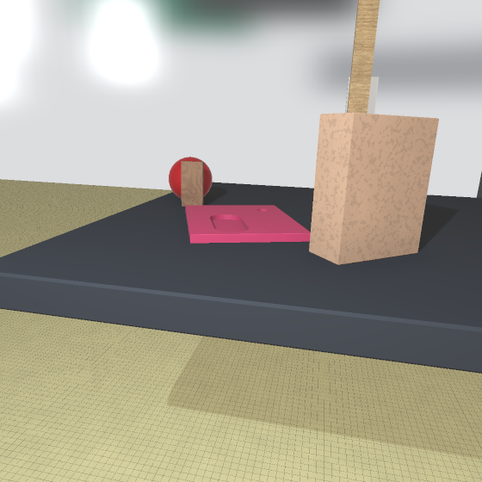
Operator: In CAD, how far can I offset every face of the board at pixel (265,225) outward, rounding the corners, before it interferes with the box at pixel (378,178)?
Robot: About 30mm
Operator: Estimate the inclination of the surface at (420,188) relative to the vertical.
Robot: About 0 deg
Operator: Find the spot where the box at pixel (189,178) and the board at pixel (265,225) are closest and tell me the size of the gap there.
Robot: About 27mm
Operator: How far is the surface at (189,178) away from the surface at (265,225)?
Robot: About 172mm
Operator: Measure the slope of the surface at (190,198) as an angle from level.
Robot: About 90 deg
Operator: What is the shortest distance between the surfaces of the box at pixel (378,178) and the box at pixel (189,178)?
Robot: About 235mm
